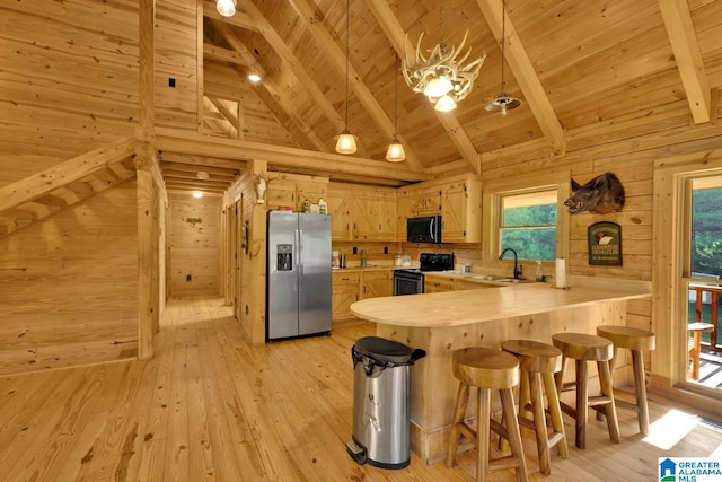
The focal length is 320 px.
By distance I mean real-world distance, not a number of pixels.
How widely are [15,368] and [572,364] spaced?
5.55 m

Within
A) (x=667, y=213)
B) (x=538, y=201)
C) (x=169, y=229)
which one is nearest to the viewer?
(x=667, y=213)

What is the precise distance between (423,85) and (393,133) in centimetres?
285

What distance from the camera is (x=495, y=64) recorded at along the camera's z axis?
333 centimetres

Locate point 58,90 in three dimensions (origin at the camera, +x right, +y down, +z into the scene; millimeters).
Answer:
(-3438, -1703, 3658)

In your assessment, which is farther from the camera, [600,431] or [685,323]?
[685,323]

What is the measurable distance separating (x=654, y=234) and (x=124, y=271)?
5.69m

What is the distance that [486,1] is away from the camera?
276cm

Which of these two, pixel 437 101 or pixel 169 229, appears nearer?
pixel 437 101

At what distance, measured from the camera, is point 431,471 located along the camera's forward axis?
1917 millimetres

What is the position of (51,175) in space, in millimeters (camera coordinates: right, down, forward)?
(-2920, -617, 3039)

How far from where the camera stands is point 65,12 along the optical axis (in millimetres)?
3680

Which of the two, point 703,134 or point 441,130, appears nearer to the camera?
point 703,134

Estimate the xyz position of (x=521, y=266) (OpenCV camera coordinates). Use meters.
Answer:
(2.06, 0.33, 4.12)

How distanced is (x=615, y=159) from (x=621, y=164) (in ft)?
0.24

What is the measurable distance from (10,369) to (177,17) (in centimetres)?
465

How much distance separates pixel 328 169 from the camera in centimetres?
482

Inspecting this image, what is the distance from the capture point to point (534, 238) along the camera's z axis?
13.3 feet

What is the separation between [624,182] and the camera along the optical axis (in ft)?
10.3

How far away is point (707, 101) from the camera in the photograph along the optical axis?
2.55 m

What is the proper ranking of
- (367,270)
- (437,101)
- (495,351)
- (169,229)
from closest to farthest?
(495,351), (437,101), (367,270), (169,229)

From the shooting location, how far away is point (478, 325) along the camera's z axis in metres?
2.20

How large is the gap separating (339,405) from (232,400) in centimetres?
91
